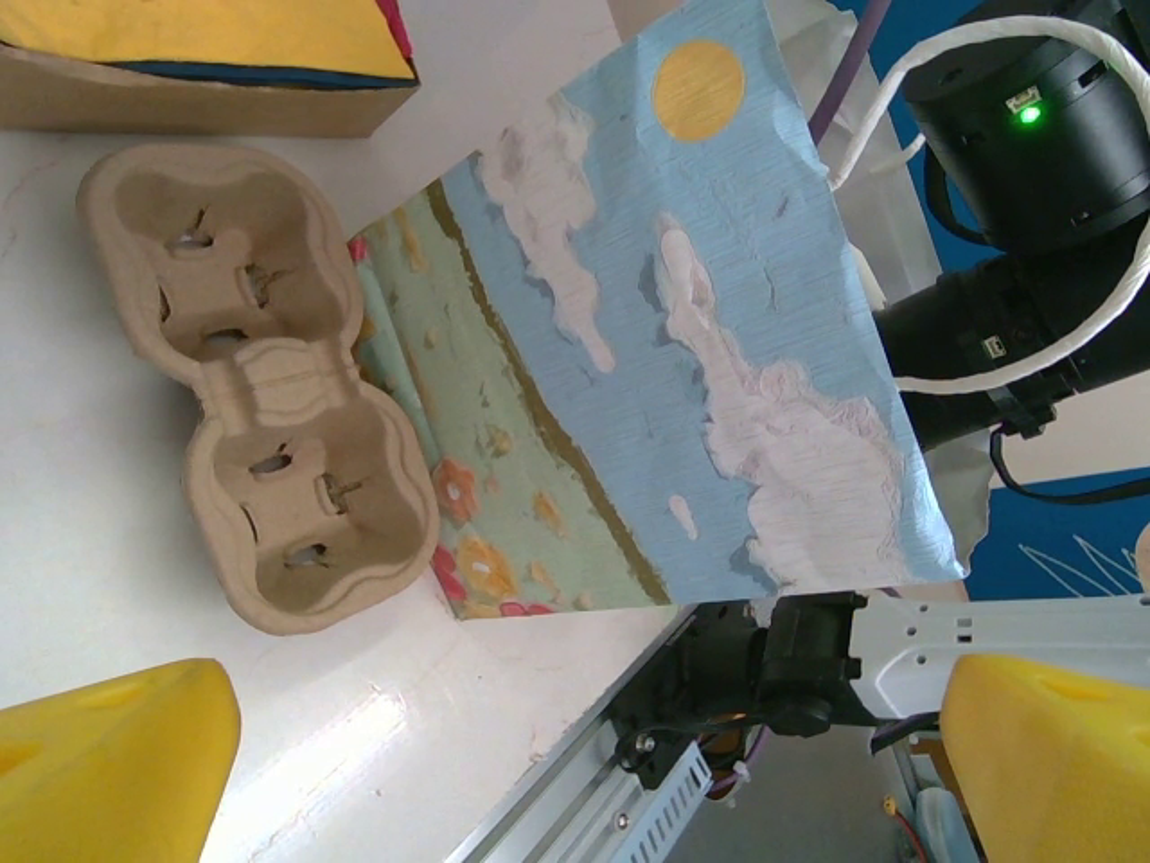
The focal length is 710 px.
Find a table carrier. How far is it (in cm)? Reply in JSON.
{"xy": [272, 434], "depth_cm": 30.4}
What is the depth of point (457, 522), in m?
0.351
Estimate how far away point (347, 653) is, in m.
0.352
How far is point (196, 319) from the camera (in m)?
0.323
